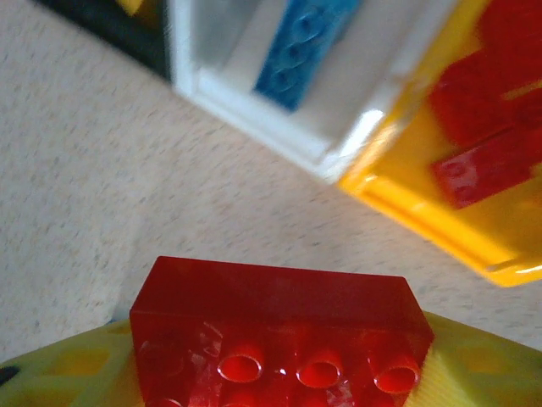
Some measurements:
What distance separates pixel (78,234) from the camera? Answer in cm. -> 26.9 centimetres
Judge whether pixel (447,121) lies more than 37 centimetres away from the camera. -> nope
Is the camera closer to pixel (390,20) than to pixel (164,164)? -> yep
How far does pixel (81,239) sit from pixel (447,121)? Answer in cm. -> 28.3 centimetres
